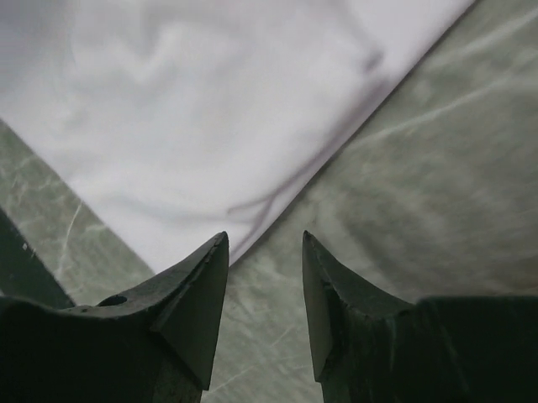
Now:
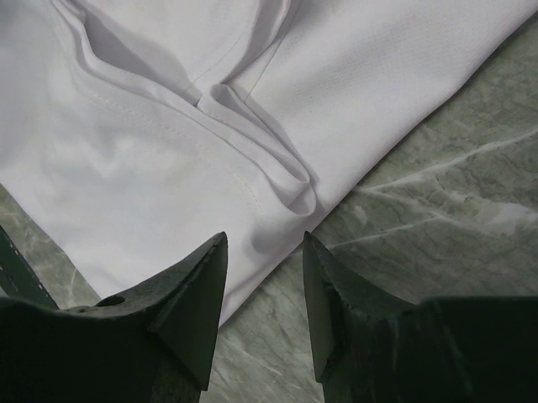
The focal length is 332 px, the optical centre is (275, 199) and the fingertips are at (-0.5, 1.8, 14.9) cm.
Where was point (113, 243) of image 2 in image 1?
[132, 163]
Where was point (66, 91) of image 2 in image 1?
out of view
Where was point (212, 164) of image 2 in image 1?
[272, 45]
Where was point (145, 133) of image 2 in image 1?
[197, 18]
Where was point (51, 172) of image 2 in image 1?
[67, 91]
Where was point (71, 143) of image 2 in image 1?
[99, 48]
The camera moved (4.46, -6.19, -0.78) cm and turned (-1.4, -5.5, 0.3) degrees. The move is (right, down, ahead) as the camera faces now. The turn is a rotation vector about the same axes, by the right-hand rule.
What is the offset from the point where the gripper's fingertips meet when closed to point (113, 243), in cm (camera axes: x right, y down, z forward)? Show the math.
Same point in image 1: (132, 163)
Lens distortion: small
With the camera's turn undone = (132, 163) rotated by (1.4, 5.5, -0.3) degrees = (168, 157)
Parallax in y = 157 - 243 = -86 px
Pixels from centre = 157 - 199 = -42 px
Depth = (focal length · move down - pixels from centre · move ahead) / parallax = (332 · (-6.19) - (-42) · (-0.78)) / (-86) = (-2055.08 - 32.76) / (-86) = -2087.84 / (-86) = 24.3 cm
Right of the camera ≈ -12.0 cm
Down from the camera ≈ 3.3 cm
From the fingertips = (right, down, depth) - fingertips = (-12.0, 3.3, 24.3) - (-0.5, 1.8, 14.9) = (-11.5, 1.5, 9.4) cm
Would closing now pinch that exact spot? no
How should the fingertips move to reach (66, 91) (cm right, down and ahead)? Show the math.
Same point in image 1: out of view, so can't triangulate
Depth by eye ≈ 19.6 cm
Right of the camera ≈ -12.5 cm
Down from the camera ≈ -6.5 cm
From the fingertips = (right, down, depth) - fingertips = (-12.5, -6.5, 19.6) - (-0.5, 1.8, 14.9) = (-12.0, -8.3, 4.7) cm
Would closing now pinch that exact spot? no
